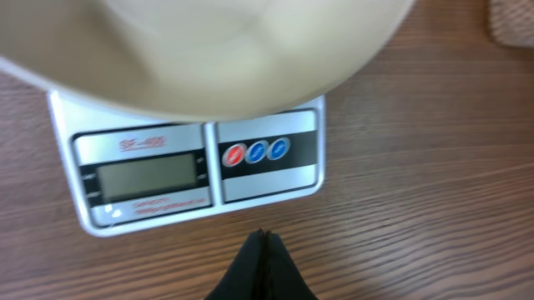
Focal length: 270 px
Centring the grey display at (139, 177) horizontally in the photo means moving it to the right.
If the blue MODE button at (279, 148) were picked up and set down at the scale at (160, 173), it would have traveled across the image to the left.
